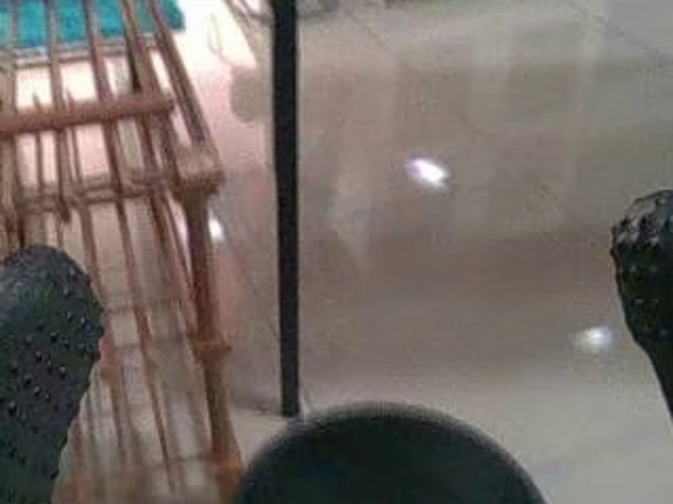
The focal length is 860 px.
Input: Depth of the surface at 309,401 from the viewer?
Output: It's about 40.4 in away.
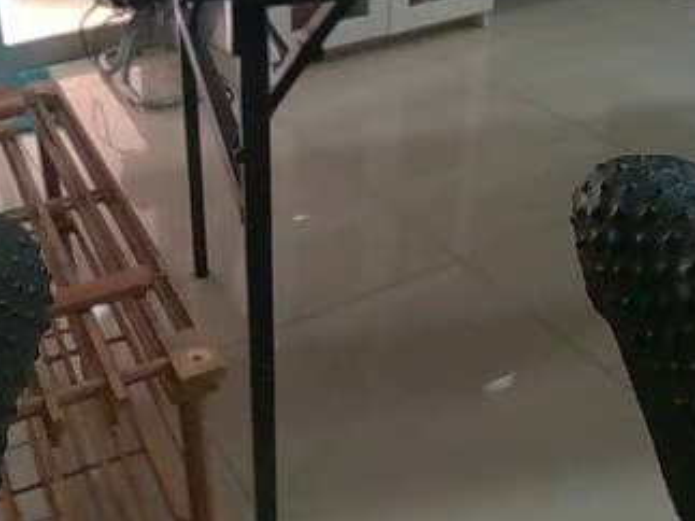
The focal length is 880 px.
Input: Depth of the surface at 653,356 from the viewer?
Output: It's about 3.5 in away.
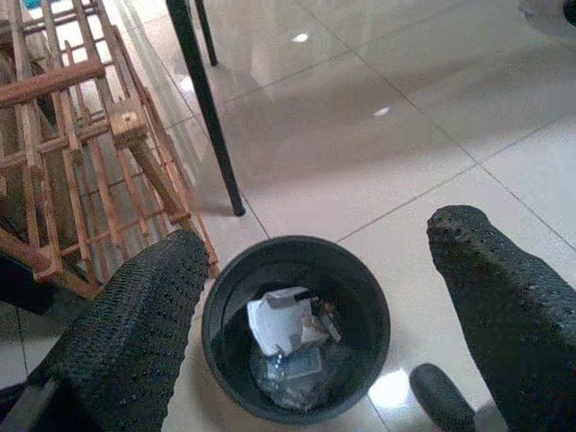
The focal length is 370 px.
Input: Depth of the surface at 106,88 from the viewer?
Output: It's about 15.8 in away.
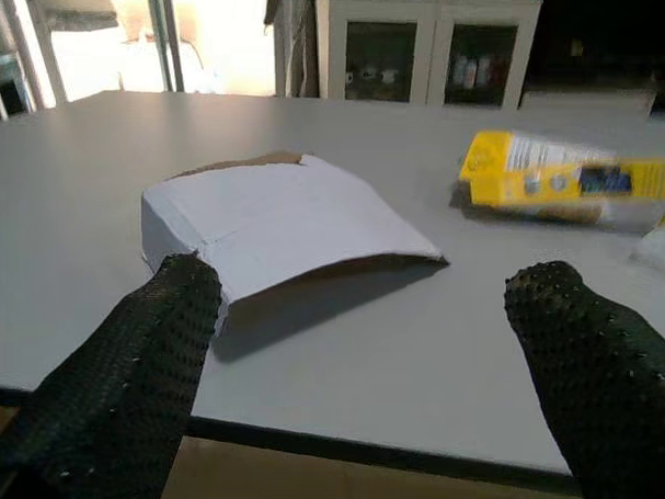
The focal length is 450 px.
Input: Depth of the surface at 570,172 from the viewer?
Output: It's about 13.9 in away.
